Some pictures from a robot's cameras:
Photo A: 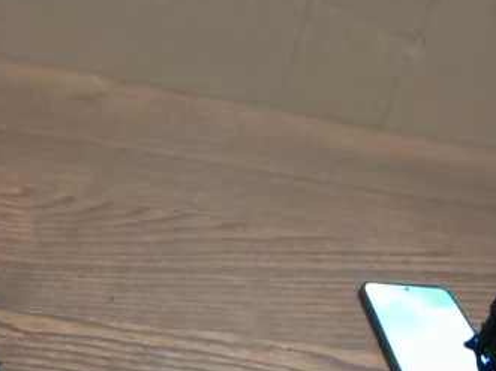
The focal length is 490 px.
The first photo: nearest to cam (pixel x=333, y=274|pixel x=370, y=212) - Pixel x=333, y=274
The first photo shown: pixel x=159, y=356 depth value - 0.288 meters
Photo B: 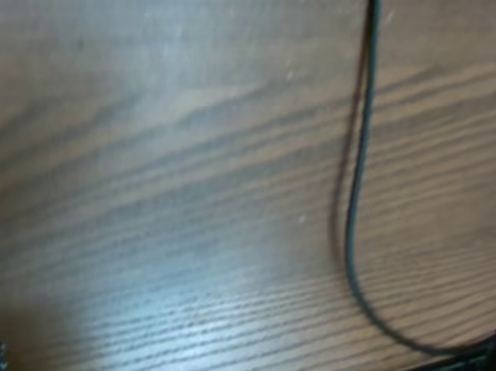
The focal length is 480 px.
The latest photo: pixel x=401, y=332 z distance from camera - 0.318 meters
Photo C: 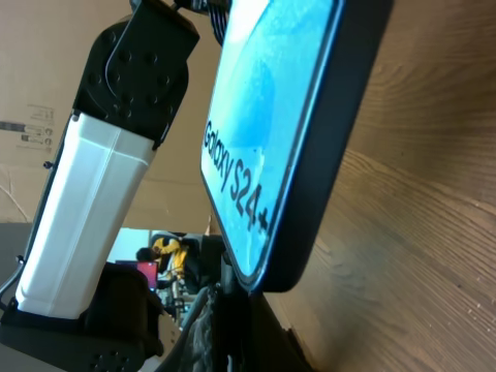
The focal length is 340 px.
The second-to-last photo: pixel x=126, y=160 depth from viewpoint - 0.239 meters
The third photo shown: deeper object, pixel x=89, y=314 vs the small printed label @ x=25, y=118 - The small printed label @ x=25, y=118
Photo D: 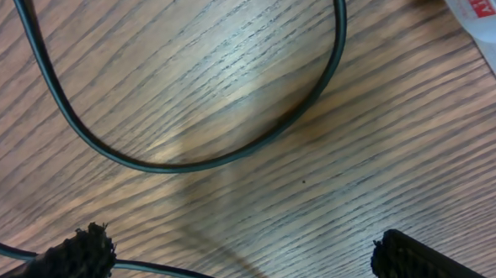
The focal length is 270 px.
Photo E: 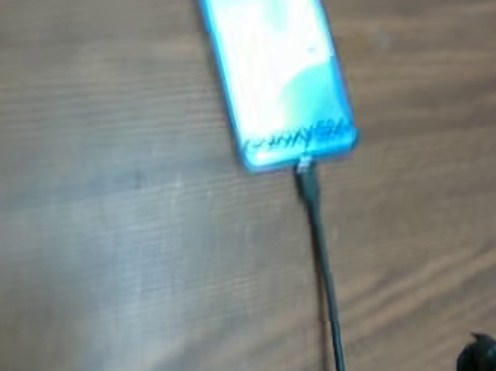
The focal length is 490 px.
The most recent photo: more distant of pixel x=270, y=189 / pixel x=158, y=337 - Pixel x=270, y=189
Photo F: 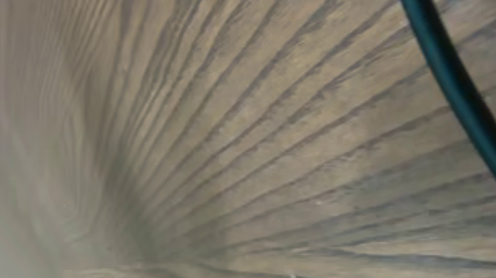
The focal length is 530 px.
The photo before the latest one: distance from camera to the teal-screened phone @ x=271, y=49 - 0.301 meters
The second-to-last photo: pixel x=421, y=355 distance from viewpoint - 0.300 meters
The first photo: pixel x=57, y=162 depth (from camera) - 0.418 meters
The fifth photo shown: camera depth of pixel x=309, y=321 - 0.280 meters
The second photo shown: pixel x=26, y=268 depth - 0.236 meters
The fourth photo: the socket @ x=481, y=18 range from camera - 0.089 meters
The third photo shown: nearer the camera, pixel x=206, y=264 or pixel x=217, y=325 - Pixel x=217, y=325
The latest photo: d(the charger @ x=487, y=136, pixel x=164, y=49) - 0.154 meters
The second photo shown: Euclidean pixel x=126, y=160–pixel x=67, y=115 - 0.035 meters
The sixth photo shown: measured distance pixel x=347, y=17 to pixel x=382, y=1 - 0.011 meters
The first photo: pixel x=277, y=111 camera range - 0.630 meters
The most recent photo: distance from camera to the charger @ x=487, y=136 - 0.079 meters
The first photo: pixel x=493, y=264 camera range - 0.455 meters
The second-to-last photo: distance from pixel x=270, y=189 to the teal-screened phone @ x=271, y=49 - 0.085 meters
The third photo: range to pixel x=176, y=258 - 3.666 meters
